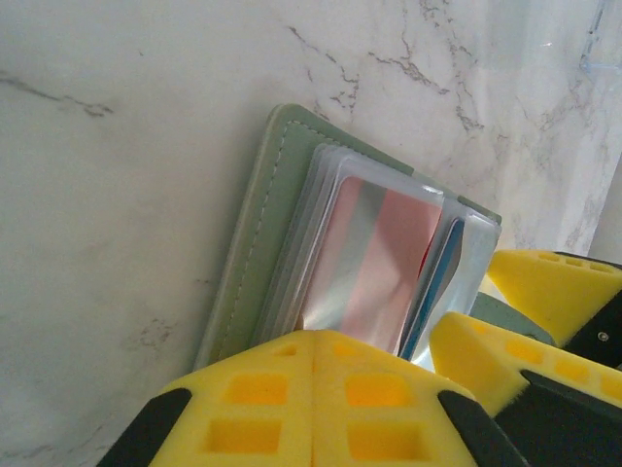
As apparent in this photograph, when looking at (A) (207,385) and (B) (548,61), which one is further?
(B) (548,61)

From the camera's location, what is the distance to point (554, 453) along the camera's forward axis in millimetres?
100

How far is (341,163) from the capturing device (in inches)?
3.30

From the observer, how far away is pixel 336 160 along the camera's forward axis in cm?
8.4

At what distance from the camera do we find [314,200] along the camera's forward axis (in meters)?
0.085

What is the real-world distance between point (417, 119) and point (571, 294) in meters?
0.141

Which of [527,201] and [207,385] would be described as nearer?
[207,385]

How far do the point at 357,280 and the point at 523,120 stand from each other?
15.2 cm

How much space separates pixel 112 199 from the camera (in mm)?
65

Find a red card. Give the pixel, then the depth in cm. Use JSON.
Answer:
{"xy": [374, 264], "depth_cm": 10.5}

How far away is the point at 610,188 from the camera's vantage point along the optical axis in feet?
1.843

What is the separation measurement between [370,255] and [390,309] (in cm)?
2.6

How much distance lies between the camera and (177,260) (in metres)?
0.077

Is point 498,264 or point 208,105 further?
point 498,264

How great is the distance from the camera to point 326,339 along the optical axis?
0.274 ft

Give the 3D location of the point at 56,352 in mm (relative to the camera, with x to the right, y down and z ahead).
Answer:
(-44, 21, 66)

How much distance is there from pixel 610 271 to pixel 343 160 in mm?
183

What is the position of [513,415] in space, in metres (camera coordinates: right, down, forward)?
(0.057, 0.051, 0.105)
